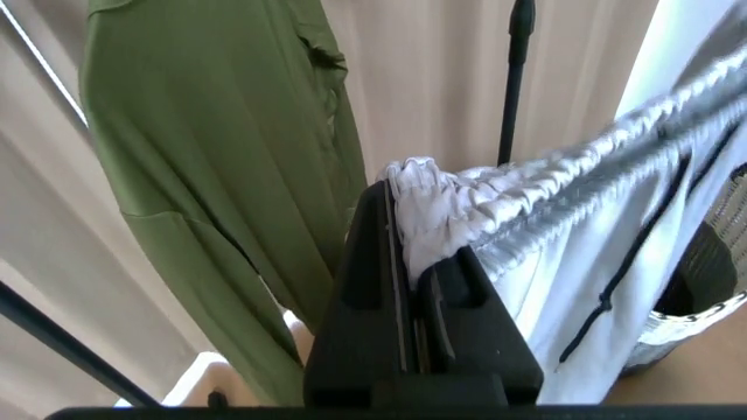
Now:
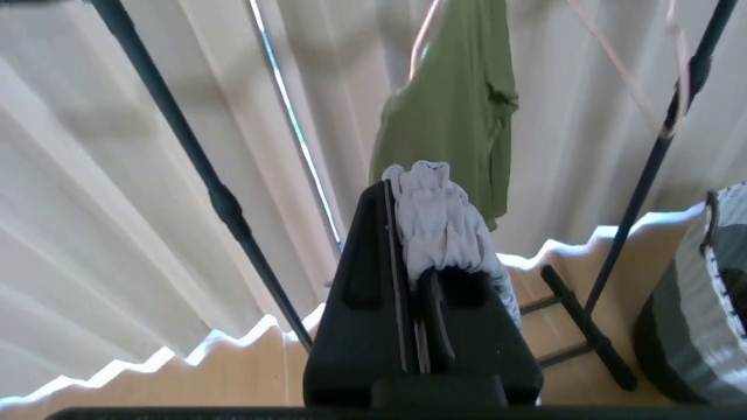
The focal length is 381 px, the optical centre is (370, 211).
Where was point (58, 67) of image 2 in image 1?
out of view
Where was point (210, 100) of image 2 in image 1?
out of view
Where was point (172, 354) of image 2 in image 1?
out of view
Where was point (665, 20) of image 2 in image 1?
out of view
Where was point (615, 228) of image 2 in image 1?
hidden
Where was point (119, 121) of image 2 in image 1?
out of view
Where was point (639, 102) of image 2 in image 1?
[488, 70]
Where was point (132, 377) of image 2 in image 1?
out of view
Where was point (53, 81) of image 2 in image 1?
out of view
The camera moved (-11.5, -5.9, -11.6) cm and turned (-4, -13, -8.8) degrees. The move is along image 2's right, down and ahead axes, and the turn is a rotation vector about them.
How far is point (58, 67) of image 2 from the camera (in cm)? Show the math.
In image 1: out of view, so can't triangulate
Depth by eye ~ 55.1 cm
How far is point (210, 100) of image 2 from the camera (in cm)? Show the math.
In image 1: out of view, so can't triangulate
Depth by eye ~ 63.7 cm
